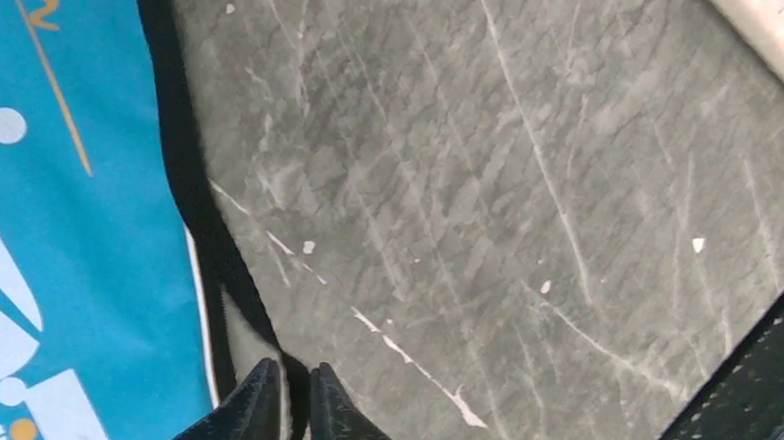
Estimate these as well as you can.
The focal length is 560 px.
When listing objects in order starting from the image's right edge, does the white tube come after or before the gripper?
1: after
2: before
2
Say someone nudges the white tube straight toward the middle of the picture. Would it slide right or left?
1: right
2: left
2
